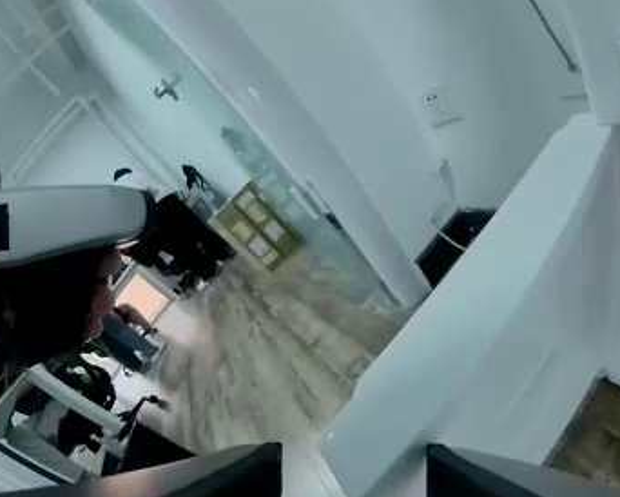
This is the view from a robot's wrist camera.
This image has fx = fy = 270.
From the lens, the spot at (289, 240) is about 1.72 metres away.
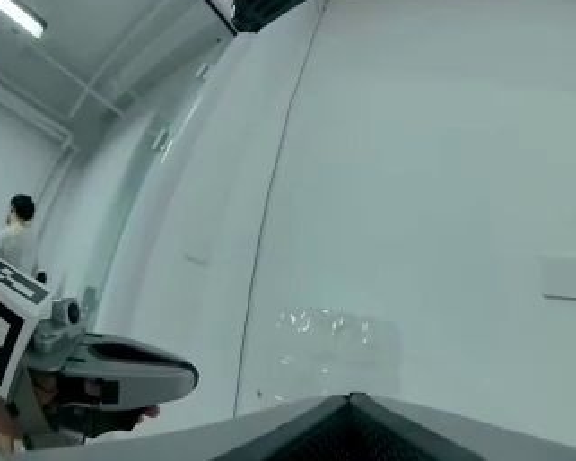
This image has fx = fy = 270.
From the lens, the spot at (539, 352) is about 0.34 metres away.
